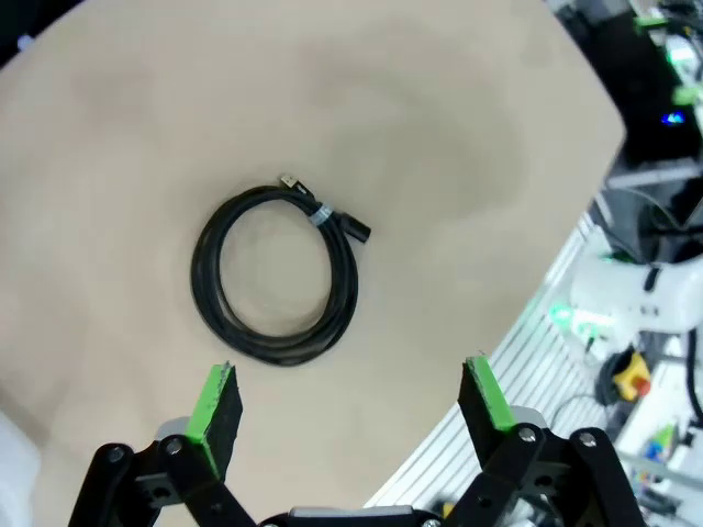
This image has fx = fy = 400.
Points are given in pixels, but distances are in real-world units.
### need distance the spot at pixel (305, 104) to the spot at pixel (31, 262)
It's about 30 cm.

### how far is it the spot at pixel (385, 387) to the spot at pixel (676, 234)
~229 cm

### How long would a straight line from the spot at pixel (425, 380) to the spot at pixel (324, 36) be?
Roughly 38 cm.

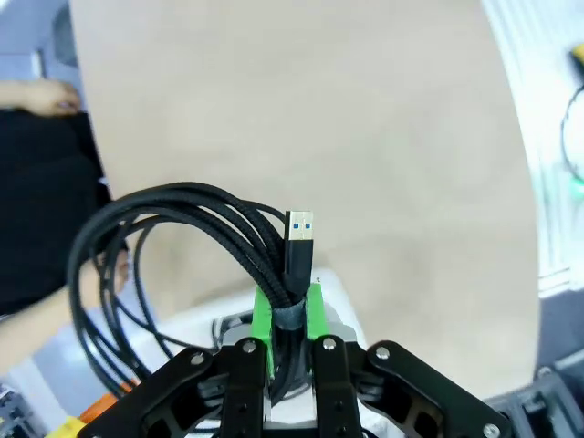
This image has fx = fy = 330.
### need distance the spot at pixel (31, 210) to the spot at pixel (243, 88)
It's about 40 cm.

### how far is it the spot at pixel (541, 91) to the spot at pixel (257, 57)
~48 cm

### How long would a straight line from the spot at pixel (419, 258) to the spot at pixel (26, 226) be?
Roughly 61 cm.

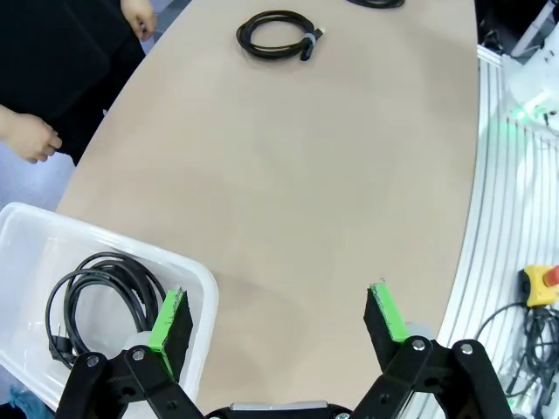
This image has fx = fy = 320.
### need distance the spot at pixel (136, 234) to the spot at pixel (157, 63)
It's about 31 cm.

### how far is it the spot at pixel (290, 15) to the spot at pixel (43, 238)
~56 cm

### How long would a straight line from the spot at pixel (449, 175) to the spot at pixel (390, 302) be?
Roughly 38 cm.

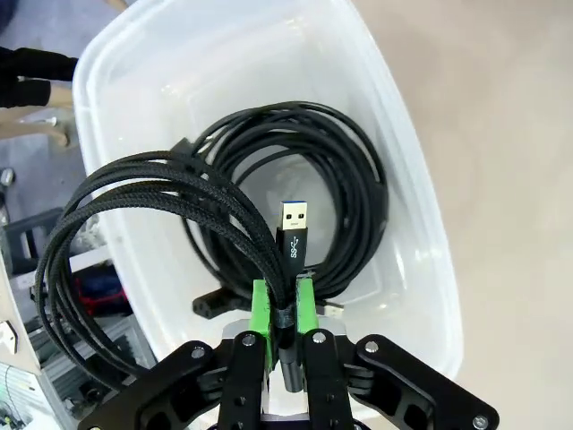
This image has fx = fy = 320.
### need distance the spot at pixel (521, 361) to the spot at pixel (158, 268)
It's about 37 cm.

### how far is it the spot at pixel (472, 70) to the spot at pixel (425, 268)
~19 cm

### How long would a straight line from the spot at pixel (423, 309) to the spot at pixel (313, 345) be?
Roughly 22 cm.

